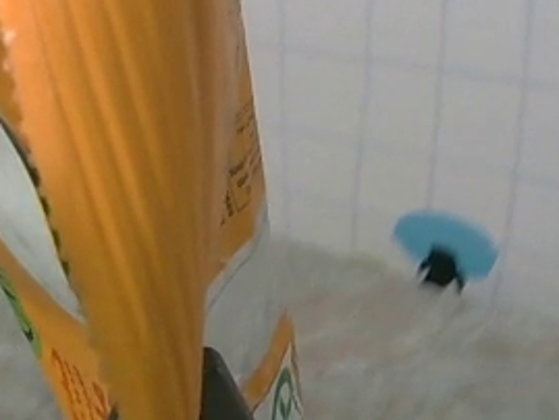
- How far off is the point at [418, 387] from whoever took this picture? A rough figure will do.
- 64 centimeters.
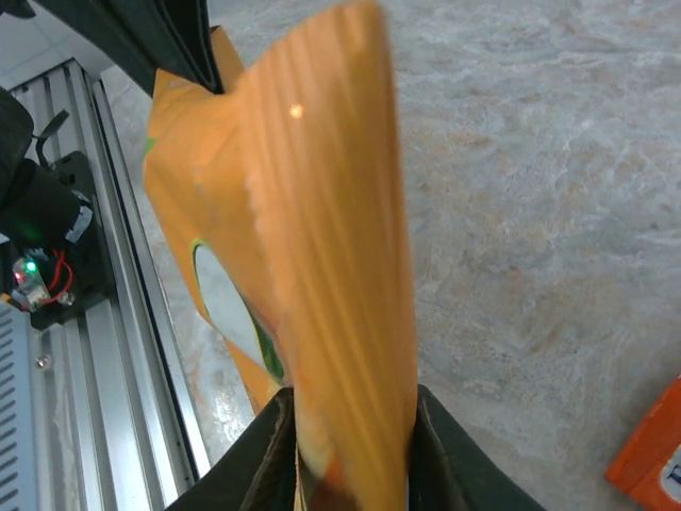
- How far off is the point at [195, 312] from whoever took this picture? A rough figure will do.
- 31 centimeters.
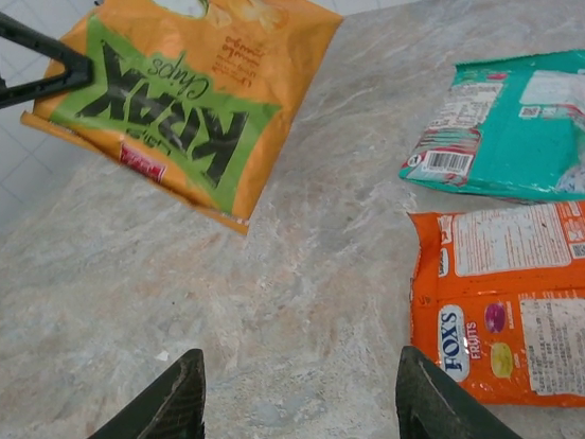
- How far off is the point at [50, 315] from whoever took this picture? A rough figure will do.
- 42 centimeters.
